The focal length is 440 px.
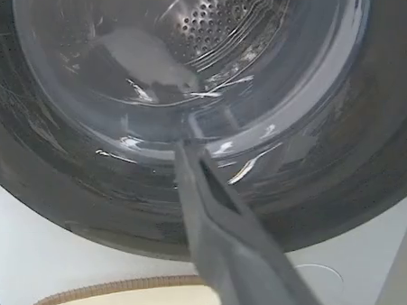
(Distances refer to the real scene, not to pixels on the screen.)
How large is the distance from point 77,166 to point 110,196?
49 millimetres

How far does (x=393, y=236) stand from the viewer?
0.622 metres

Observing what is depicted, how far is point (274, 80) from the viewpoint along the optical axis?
49.5cm

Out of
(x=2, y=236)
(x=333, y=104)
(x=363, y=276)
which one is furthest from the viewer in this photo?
(x=363, y=276)

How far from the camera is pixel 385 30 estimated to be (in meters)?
0.424

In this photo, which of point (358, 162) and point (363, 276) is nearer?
point (358, 162)

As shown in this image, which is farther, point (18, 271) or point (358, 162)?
point (18, 271)

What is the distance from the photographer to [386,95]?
0.447 metres

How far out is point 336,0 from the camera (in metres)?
0.444

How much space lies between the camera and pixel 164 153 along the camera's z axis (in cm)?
49.3

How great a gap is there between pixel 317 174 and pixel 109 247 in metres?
0.239

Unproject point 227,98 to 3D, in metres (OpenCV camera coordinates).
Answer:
(0.026, -0.061, 0.512)

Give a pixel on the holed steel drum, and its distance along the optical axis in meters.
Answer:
(222, 3), 0.468 meters

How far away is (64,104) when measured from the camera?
0.463 meters

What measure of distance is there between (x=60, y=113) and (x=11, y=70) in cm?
7.2

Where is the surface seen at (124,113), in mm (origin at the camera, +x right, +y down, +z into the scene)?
(-88, -43, 500)

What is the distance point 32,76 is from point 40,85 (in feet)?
0.047

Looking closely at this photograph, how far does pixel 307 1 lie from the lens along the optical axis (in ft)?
1.506
